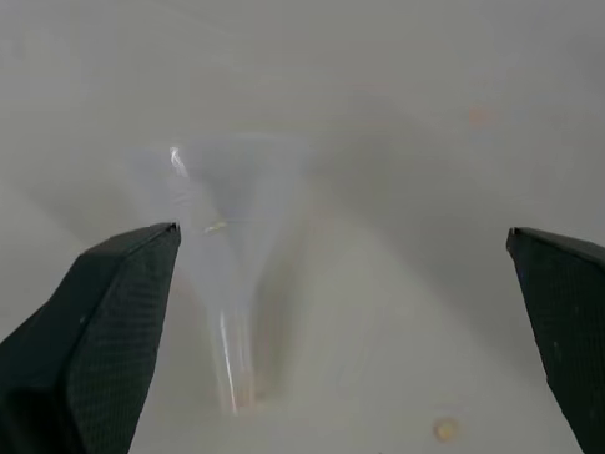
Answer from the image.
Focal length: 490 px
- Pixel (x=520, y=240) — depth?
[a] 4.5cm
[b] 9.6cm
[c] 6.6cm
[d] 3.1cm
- [b] 9.6cm
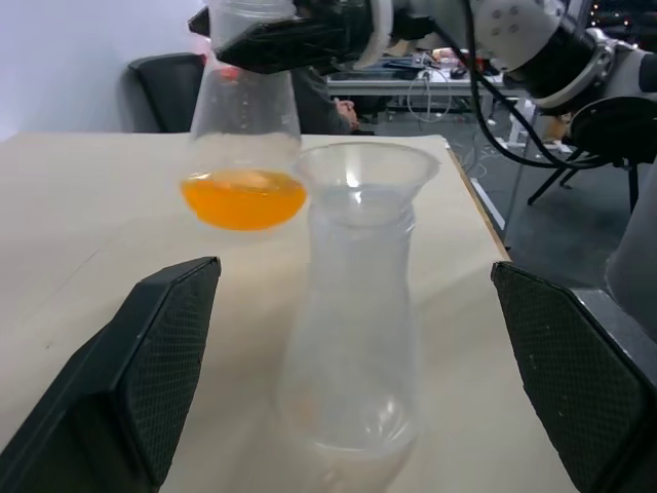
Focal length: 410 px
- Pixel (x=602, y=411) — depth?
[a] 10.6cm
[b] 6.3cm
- [b] 6.3cm
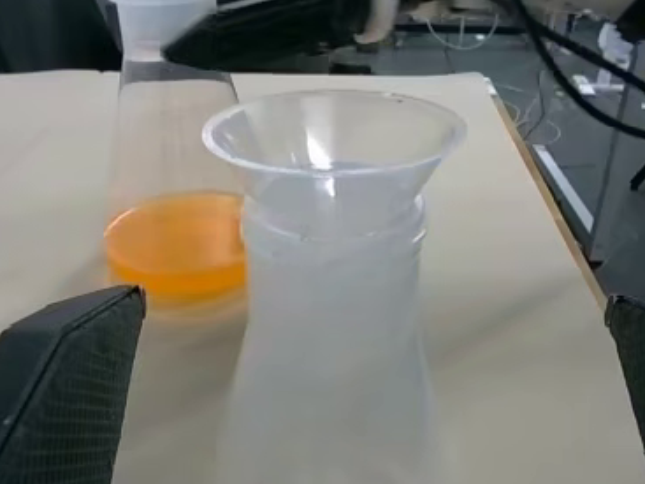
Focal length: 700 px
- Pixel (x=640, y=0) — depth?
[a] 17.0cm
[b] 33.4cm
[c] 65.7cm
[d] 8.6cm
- [b] 33.4cm
